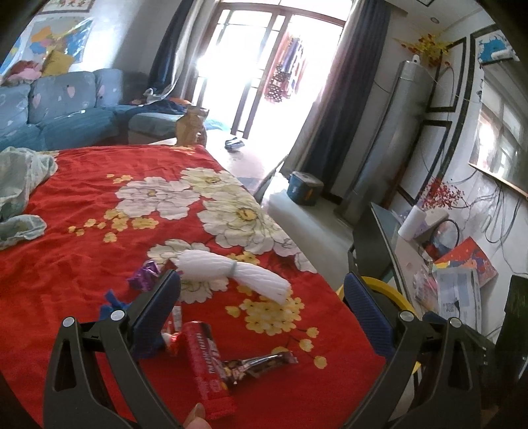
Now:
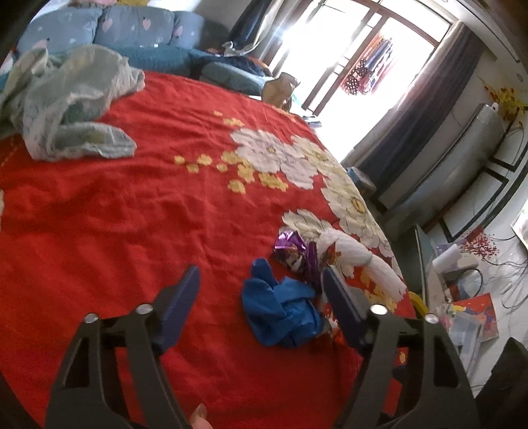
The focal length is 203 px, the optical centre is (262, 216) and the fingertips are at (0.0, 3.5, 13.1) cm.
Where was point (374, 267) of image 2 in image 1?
[239, 275]
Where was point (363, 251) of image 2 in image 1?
[219, 263]
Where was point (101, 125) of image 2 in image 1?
[24, 216]
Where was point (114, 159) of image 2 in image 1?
[33, 239]
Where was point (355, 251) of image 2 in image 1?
[205, 265]
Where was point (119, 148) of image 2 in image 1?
[36, 230]
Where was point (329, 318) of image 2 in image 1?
[164, 331]
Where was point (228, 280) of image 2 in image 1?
[96, 309]
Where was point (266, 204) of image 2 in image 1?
[133, 245]
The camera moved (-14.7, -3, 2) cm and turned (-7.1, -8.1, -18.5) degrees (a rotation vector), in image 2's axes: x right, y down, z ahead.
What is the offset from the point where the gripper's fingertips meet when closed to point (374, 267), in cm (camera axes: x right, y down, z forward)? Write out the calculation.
In image 1: (239, 275)
Lens distortion: too large to triangulate
Depth: about 21.6 cm
Right of the camera: about 13.7 cm
Down from the camera: about 6.2 cm
From the fingertips = (right, down, depth) - fingertips = (13.7, 6.2, 21.6) - (0.0, 3.5, 13.1) = (13.7, 2.7, 8.5) cm
Is that point where the fingertips would close? no
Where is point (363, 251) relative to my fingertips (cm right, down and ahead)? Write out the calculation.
In image 1: (219, 263)
Lens distortion: too large to triangulate
Depth: about 22.0 cm
Right of the camera: about 12.1 cm
Down from the camera: about 4.2 cm
From the fingertips = (right, down, depth) - fingertips = (12.1, 4.2, 22.0) - (0.0, 3.5, 13.1) = (12.1, 0.7, 8.9) cm
Is that point where the fingertips would close? no
